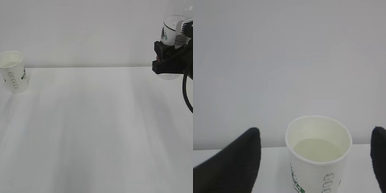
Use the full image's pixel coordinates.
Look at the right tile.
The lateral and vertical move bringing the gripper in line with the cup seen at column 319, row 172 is 0.01 meters right and 0.09 meters down.
